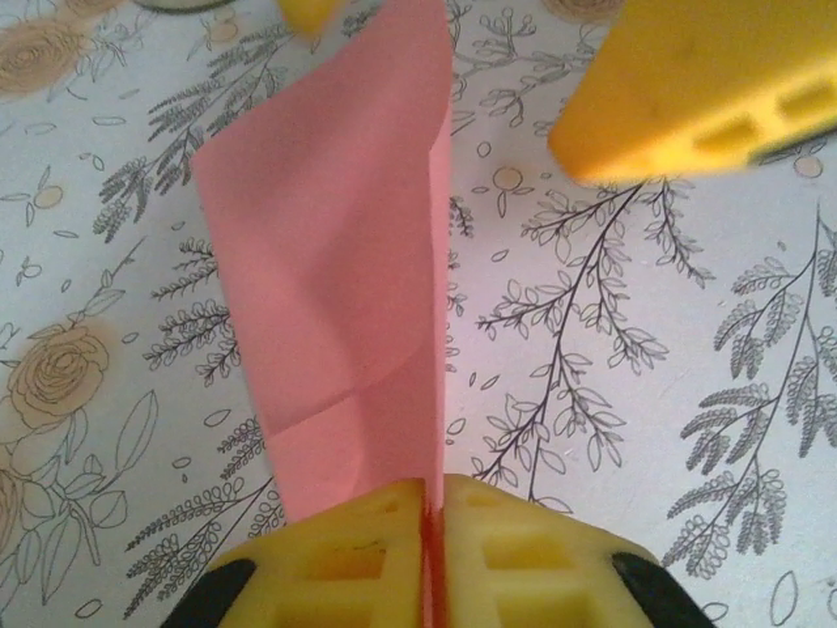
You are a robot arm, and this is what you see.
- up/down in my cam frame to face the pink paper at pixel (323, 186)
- Go up to aim at the pink paper.
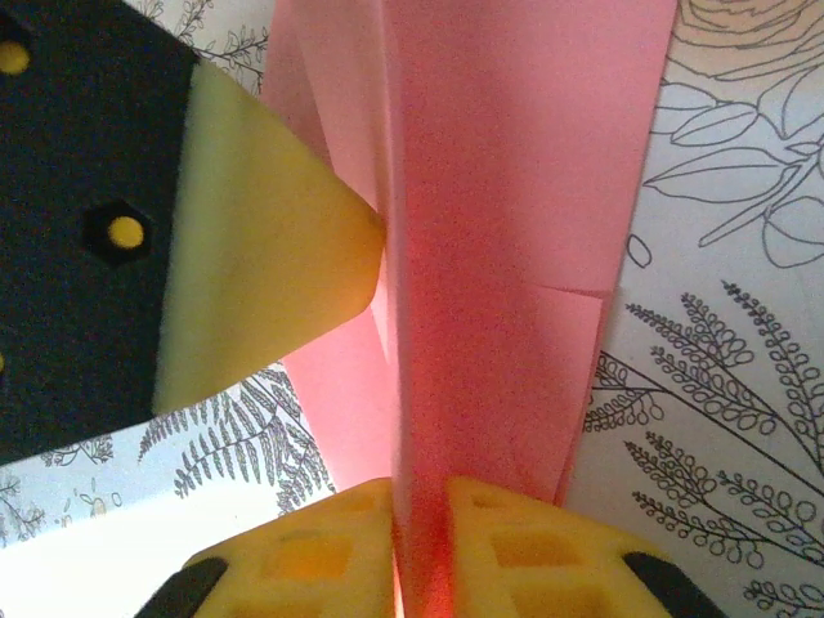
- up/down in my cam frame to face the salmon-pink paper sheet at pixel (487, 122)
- Go up to aim at the salmon-pink paper sheet.
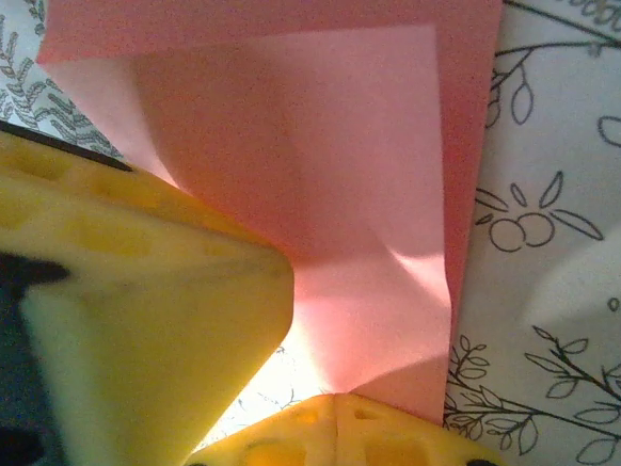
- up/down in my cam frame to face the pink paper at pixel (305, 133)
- Go up to aim at the pink paper.
